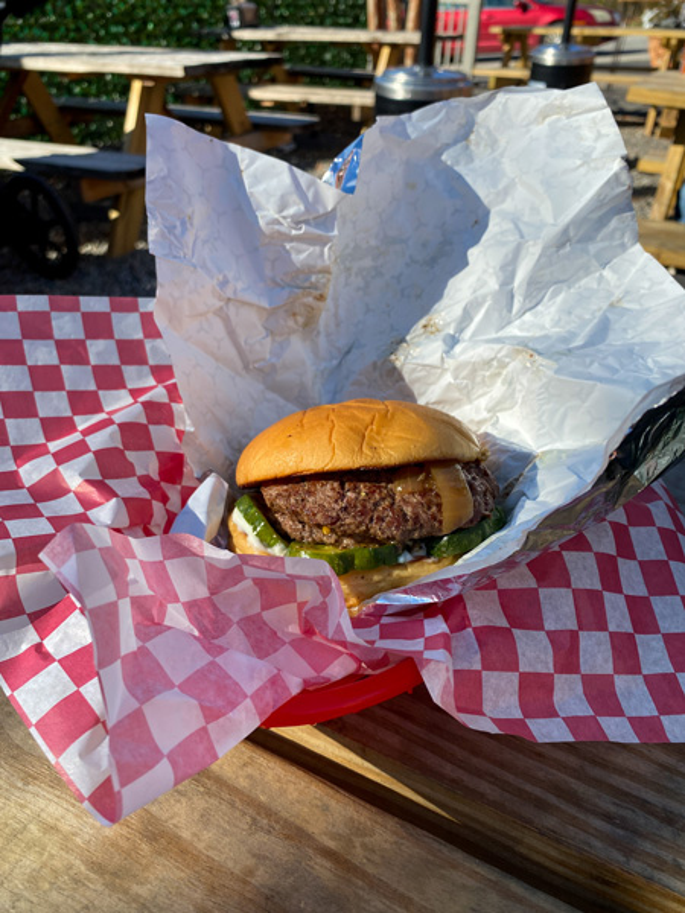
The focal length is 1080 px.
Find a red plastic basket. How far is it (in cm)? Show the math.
Pixel: (346, 696)
Edge pixels: (262, 723), (417, 673)
Size in pixels = √((417 - 262)² + (723 - 673)²) = 163 px
Physical size ≈ 6.1 cm
Depth = focal length · physical size / size in pixels = 1080 · 6.1 / 163 = 40.4 cm
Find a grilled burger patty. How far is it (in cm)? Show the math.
Pixel: (369, 505)
Edge pixels: (271, 512), (493, 499)
Size in pixels = √((493 - 271)² + (512 - 499)²) = 222 px
Physical size ≈ 10.2 cm
Depth = focal length · physical size / size in pixels = 1080 · 10.2 / 222 = 49.6 cm
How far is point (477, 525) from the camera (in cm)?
49.4
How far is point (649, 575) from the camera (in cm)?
47.0
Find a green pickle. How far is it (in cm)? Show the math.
Pixel: (347, 556)
Edge pixels: (288, 551), (398, 557)
Size in pixels = √((398 - 288)² + (557 - 551)²) = 110 px
Physical size ≈ 4.9 cm
Depth = focal length · physical size / size in pixels = 1080 · 4.9 / 110 = 48.1 cm
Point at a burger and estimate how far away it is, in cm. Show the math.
Pixel: (366, 493)
Edge pixels: (244, 493), (497, 493)
Size in pixels = 497 - 244 = 253 px
Physical size ≈ 11.6 cm
Depth = focal length · physical size / size in pixels = 1080 · 11.6 / 253 = 49.5 cm
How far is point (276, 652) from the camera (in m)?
0.411
